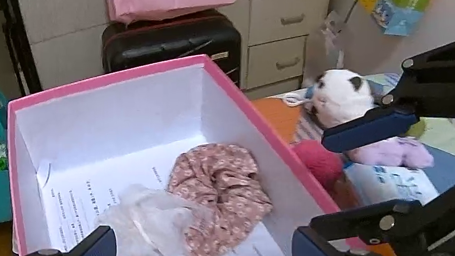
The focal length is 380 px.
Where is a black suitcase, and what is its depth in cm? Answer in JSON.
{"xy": [205, 32], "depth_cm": 94.0}
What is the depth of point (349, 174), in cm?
35.2
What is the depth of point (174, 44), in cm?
91.7
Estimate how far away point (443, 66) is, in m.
0.168
